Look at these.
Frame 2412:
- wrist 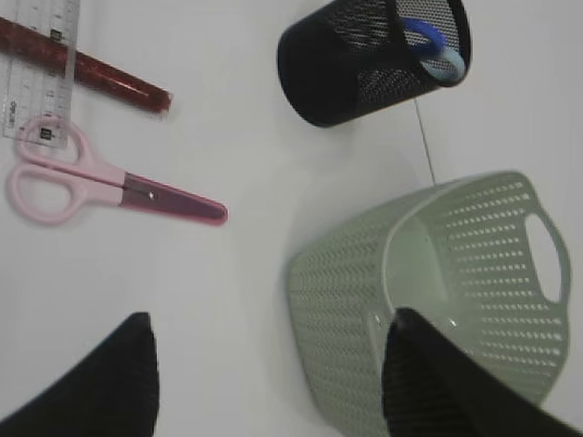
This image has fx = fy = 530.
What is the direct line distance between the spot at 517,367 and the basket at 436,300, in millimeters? 81 mm
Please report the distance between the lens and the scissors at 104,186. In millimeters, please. 273 mm
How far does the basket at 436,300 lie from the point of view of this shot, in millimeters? 461 mm
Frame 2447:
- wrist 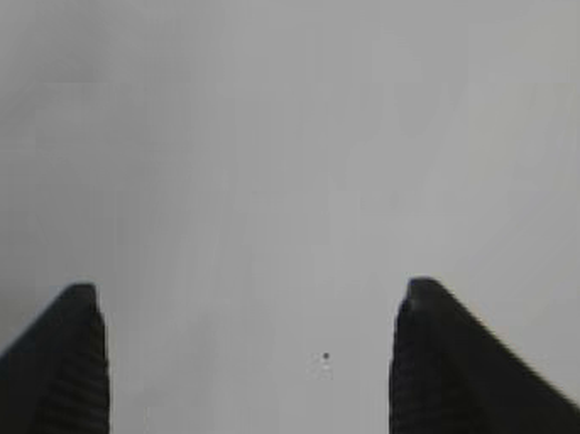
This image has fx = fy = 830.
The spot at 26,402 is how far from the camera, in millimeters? 86 mm
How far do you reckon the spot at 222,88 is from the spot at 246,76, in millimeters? 7 mm
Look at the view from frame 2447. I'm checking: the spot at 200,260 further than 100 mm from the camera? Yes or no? yes
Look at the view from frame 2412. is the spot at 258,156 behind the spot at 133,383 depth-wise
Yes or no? yes
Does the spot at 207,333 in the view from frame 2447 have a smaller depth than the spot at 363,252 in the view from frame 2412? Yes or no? yes
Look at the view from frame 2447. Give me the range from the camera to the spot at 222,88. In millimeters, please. 221 mm
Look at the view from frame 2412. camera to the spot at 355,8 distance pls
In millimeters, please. 328 mm
